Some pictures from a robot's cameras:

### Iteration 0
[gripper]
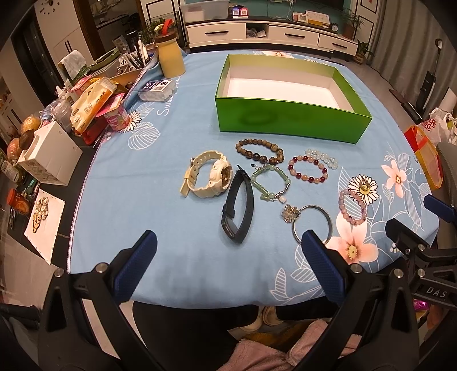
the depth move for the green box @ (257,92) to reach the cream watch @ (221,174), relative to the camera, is closer

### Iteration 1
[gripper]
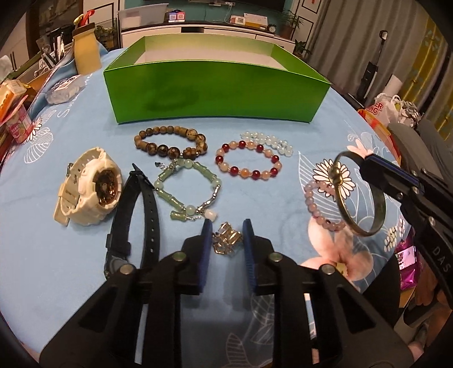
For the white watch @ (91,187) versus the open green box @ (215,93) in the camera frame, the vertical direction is down.
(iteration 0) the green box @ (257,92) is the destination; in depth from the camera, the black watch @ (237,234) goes farther
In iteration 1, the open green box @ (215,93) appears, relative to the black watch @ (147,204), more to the right.
